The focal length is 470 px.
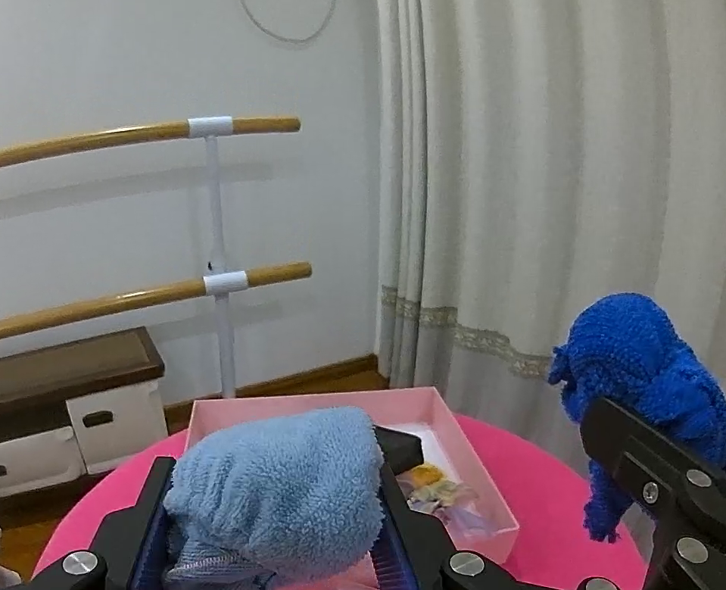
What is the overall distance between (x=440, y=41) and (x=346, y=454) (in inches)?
67.18

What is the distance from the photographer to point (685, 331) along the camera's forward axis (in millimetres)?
992

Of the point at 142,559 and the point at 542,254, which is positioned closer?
the point at 142,559

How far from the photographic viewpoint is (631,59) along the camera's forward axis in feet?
3.23

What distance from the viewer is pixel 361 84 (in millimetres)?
1952

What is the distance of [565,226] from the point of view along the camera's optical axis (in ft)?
4.41

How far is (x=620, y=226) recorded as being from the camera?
1.12m

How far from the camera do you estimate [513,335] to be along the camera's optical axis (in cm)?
148.5

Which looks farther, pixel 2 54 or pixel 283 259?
pixel 283 259

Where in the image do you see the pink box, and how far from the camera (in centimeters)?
(477, 468), 45.5 centimeters

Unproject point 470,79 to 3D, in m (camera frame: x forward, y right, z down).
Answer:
(1.416, 0.364, -0.686)

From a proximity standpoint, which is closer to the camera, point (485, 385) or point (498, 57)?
point (498, 57)

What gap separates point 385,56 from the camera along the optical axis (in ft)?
5.53

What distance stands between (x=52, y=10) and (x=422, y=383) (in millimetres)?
1980

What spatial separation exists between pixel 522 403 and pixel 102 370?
1.35m

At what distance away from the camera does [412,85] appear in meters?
1.61

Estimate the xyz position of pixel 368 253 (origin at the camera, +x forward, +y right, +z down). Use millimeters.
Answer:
(2200, 27, -189)

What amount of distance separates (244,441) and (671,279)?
3.985ft
